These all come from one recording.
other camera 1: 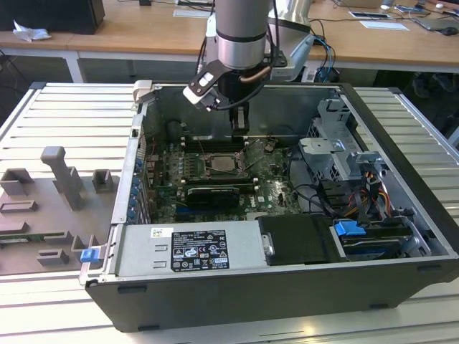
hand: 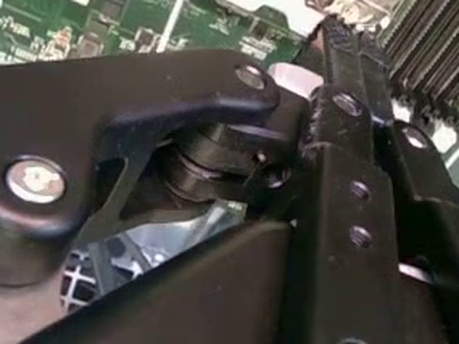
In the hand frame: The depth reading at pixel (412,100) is 8.7 inches.
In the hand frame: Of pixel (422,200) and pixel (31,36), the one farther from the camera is pixel (31,36).
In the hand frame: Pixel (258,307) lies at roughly 2.9 inches from the camera.
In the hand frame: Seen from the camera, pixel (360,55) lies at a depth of 5.8 inches.
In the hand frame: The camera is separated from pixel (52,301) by 2.9 inches.
